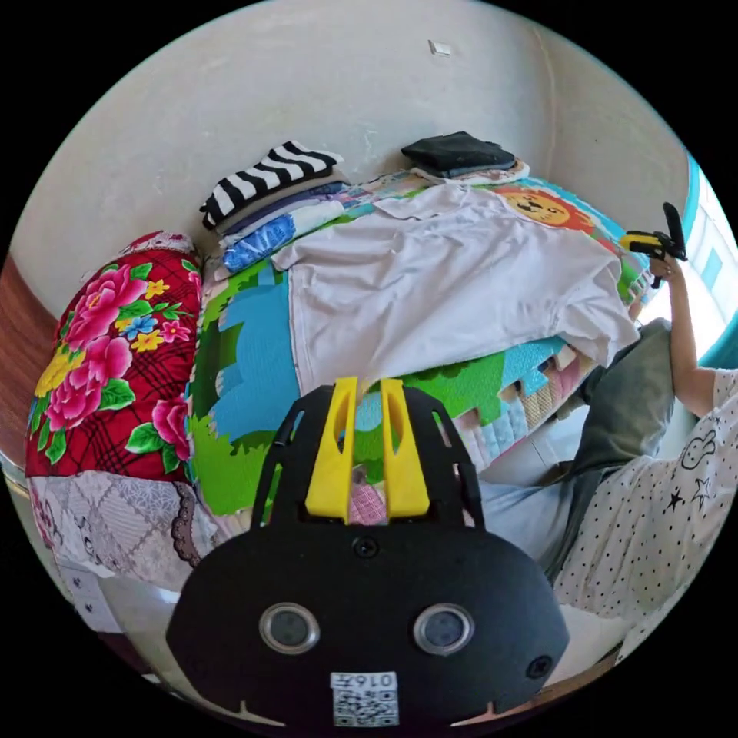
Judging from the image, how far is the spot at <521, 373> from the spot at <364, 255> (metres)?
0.368 m

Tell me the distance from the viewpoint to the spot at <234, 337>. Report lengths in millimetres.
374 mm

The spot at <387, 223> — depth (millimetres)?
447 mm

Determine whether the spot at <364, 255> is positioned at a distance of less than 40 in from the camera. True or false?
true

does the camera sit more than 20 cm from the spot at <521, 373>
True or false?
true

